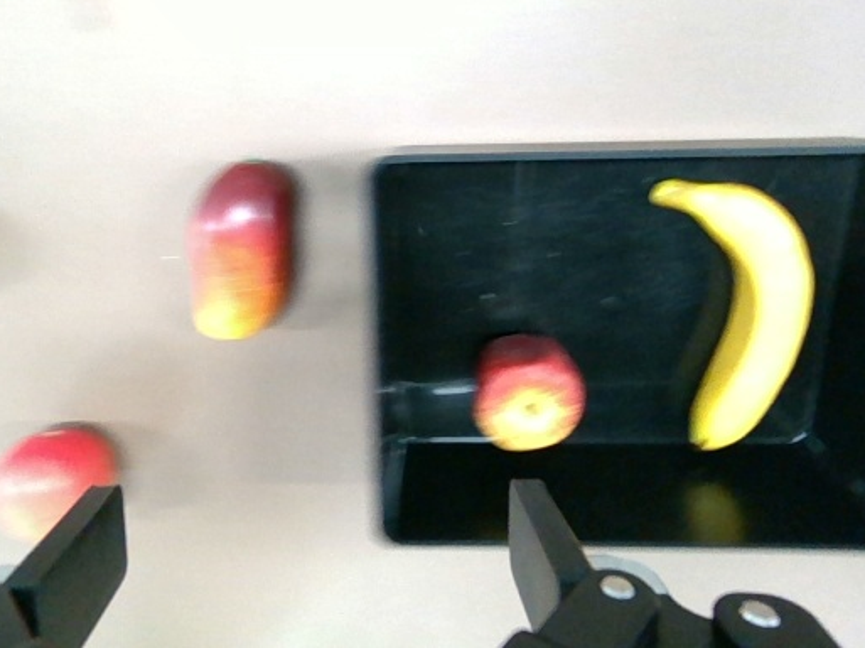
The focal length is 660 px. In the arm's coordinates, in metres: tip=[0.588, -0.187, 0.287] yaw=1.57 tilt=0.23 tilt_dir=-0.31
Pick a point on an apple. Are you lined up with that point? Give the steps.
Apple: pixel (531, 390)
Where the gripper would land: (369, 248)
Offset right in the image ~ 0.098 m
Offset up in the image ~ -0.096 m
Image right, in the arm's axes = (cos(yaw), sin(yaw)) = (cos(1.57), sin(1.57)) = (0.001, 1.000)
Image up, in the arm's axes = (-sin(yaw), cos(yaw)) = (-1.000, 0.001)
Move = offset right * image right + offset up * image up = 0.098 * (0.001, 1.000) + (-0.096) * (-1.000, 0.001) = (0.096, 0.098) m
Target = tip + move = (0.588, -0.187) + (0.096, 0.098) = (0.684, -0.089) m
Length of the move = sqrt(0.096**2 + 0.098**2) = 0.137 m
Lined up (within 0.02 m)? 0.137 >= 0.02, so no
